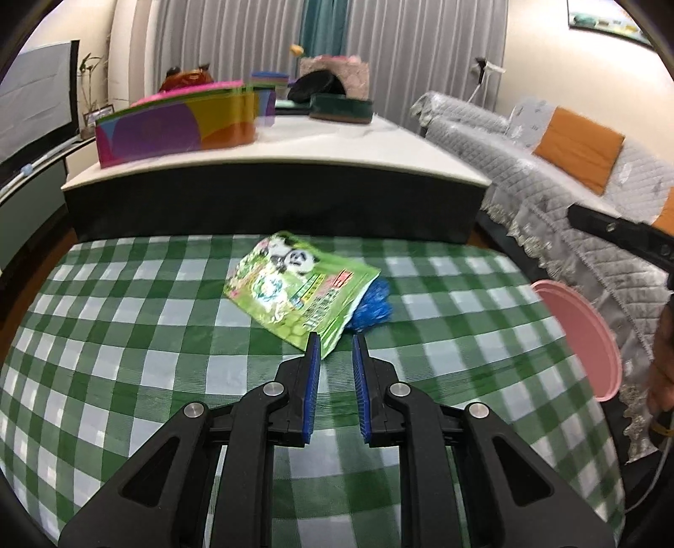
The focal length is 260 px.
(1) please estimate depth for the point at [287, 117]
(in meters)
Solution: Roughly 0.494 m from the viewpoint.
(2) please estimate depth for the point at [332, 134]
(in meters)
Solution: Roughly 0.352 m from the viewpoint.
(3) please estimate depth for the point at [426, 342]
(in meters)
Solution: Roughly 0.210 m from the viewpoint.
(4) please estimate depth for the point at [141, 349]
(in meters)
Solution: Roughly 0.165 m from the viewpoint.
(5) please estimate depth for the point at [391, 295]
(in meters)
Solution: Roughly 0.251 m from the viewpoint.
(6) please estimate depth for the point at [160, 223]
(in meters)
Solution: Roughly 0.261 m from the viewpoint.
